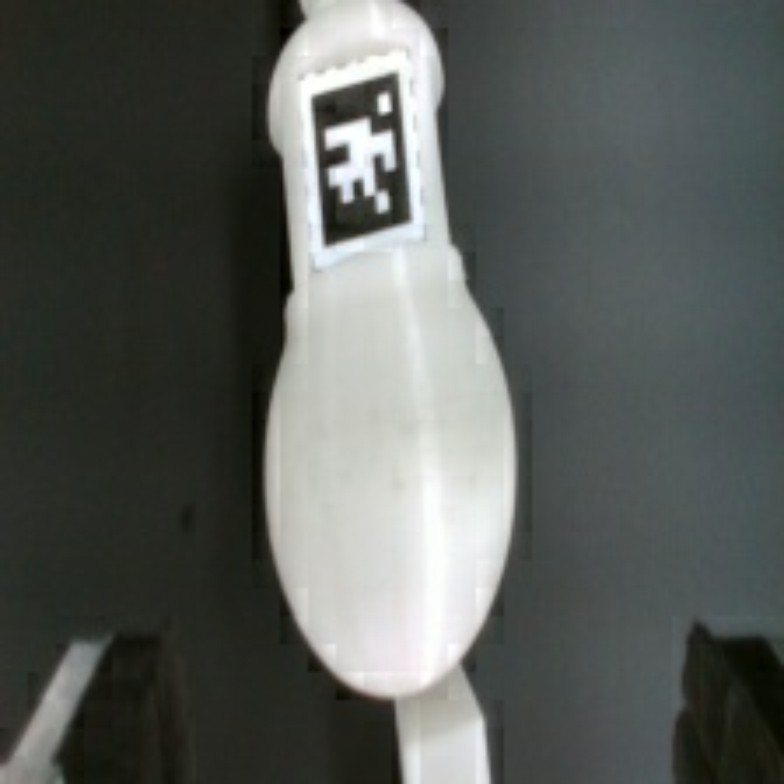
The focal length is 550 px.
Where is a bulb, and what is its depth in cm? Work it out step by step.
Position in the image: (390, 470)
Opposite edges: (285, 348), (491, 348)
Size in pixels = 491 - 285 = 206 px
Real size ≈ 4.6 cm
Distance = focal length * real size / size in pixels = 550 * 4.6 / 206 = 12.3 cm
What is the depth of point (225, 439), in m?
0.161
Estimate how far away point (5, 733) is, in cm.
15.3
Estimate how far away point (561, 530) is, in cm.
17.0
